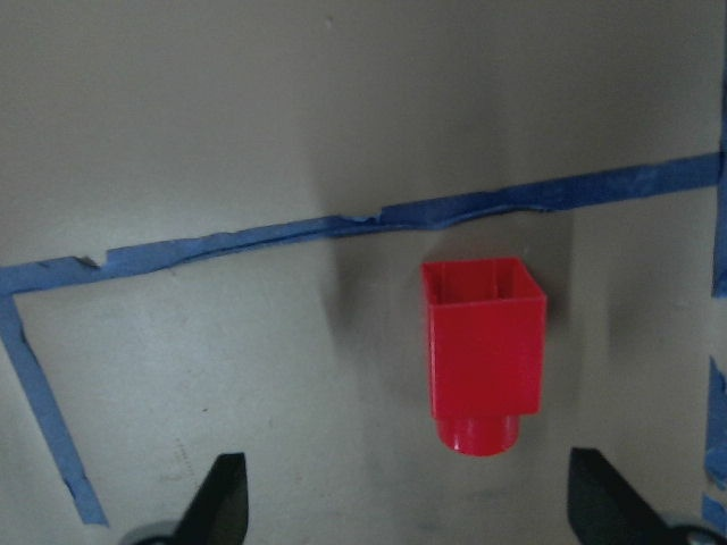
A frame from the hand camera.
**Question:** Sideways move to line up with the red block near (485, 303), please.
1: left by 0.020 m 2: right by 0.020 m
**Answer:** 2

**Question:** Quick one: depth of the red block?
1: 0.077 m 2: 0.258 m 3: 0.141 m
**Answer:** 3

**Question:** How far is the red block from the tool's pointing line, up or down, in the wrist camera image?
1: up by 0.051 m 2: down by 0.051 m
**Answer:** 1

